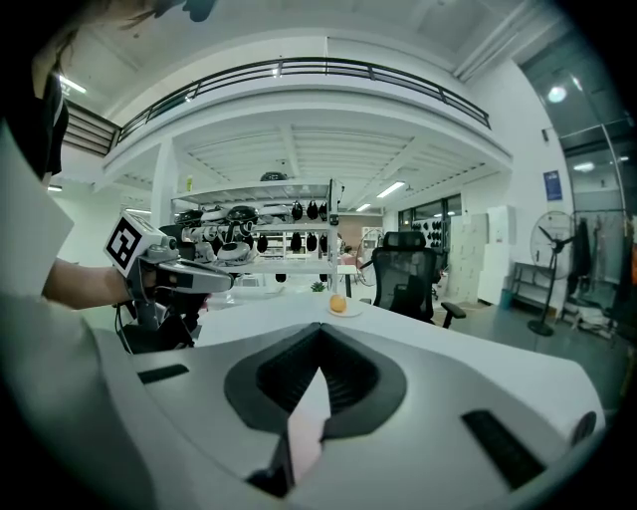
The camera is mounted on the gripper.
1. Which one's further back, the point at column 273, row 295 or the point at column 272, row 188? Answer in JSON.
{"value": "point at column 273, row 295"}
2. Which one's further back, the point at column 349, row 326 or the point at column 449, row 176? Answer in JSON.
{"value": "point at column 449, row 176"}
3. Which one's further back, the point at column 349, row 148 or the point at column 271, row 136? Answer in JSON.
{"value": "point at column 349, row 148"}
